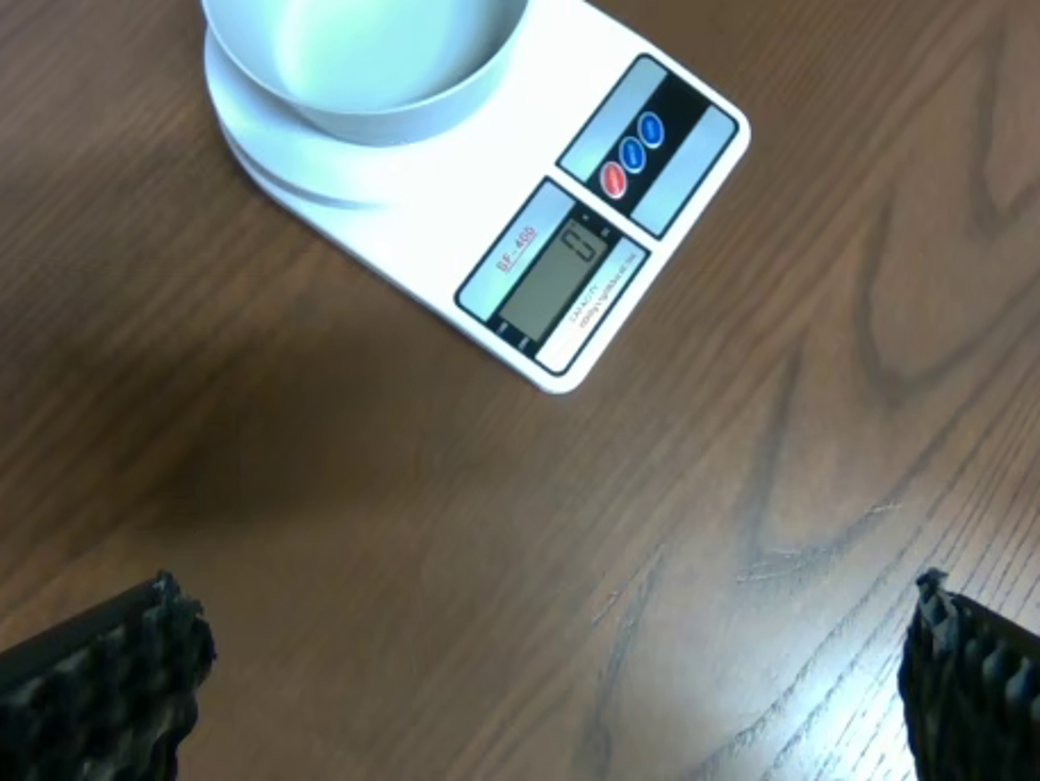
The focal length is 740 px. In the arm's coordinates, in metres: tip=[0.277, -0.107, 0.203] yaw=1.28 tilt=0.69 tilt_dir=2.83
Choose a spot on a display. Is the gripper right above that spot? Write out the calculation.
Display: pixel (572, 256)
Going straight down, the gripper lands at: (552, 575)
Offset right in the picture ≈ 0.007 m
Offset up in the picture ≈ 0.129 m
Picture right, in the arm's axes = (cos(yaw), sin(yaw)) = (cos(1.28), sin(1.28)) = (0.287, 0.958)
Picture up, in the arm's axes = (-sin(yaw), cos(yaw)) = (-0.958, 0.287)
Move = offset right × picture right + offset up × picture up = 0.007 × (0.287, 0.958) + 0.129 × (-0.958, 0.287) = (-0.122, 0.044) m
Goal = tip + move = (0.277, -0.107) + (-0.122, 0.044) = (0.155, -0.063) m
Length of the move = √((-0.122)² + 0.044²) = 0.130 m
Lined up (within 0.02 m)? 0.130 ≥ 0.02, so no
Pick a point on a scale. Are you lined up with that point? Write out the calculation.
Scale: pixel (522, 215)
Going straight down, the gripper lands at: (552, 575)
Offset right in the picture ≈ -0.014 m
Offset up in the picture ≈ 0.145 m
Picture right, in the arm's axes = (cos(yaw), sin(yaw)) = (cos(1.28), sin(1.28)) = (0.287, 0.958)
Picture up, in the arm's axes = (-sin(yaw), cos(yaw)) = (-0.958, 0.287)
Move = offset right × picture right + offset up × picture up = -0.014 × (0.287, 0.958) + 0.145 × (-0.958, 0.287) = (-0.143, 0.028) m
Goal = tip + move = (0.277, -0.107) + (-0.143, 0.028) = (0.134, -0.079) m
Length of the move = √((-0.143)² + 0.028²) = 0.146 m
Lined up (within 0.02 m)? 0.146 ≥ 0.02, so no
